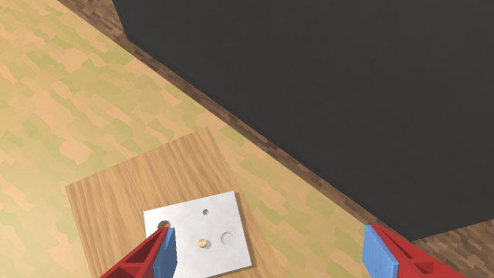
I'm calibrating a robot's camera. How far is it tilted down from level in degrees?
64°
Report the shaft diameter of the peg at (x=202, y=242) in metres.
0.01 meters
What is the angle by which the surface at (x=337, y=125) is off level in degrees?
90°
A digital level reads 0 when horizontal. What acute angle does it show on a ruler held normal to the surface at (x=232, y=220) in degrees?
90°
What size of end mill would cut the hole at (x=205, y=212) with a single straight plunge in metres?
0.01 meters
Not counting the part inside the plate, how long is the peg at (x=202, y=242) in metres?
0.01 meters
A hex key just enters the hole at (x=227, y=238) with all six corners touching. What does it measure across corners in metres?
0.02 meters
